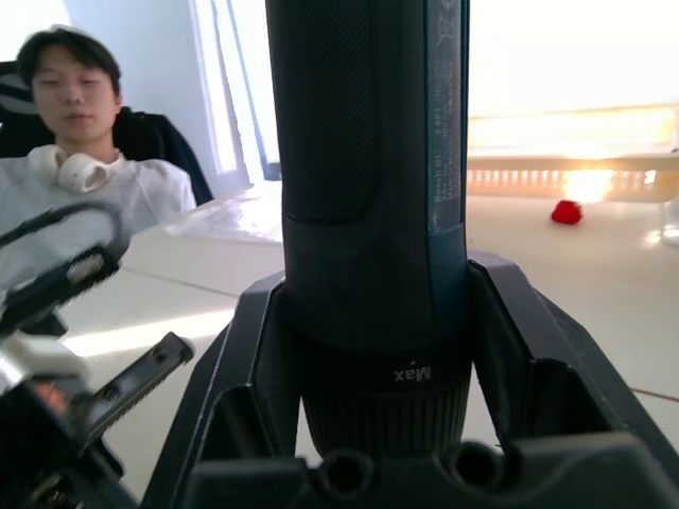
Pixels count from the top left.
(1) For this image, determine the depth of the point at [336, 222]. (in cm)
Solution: It's roughly 6.9 centimeters from the lens.
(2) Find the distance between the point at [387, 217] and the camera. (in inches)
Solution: The depth is 2.6 inches.
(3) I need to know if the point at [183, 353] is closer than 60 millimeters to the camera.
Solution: Nope
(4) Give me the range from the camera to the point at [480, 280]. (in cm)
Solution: 7.8 centimeters.
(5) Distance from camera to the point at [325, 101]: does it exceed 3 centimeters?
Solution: Yep
